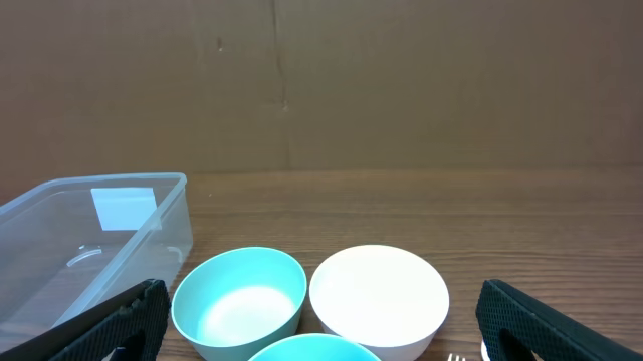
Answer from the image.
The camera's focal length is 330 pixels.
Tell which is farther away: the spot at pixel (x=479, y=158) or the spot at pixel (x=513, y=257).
The spot at pixel (x=479, y=158), by depth.

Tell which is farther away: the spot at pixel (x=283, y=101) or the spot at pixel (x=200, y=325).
The spot at pixel (x=283, y=101), by depth.

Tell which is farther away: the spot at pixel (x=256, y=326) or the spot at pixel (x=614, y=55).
The spot at pixel (x=614, y=55), by depth.

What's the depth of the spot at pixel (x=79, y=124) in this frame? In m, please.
0.639 metres from the camera.

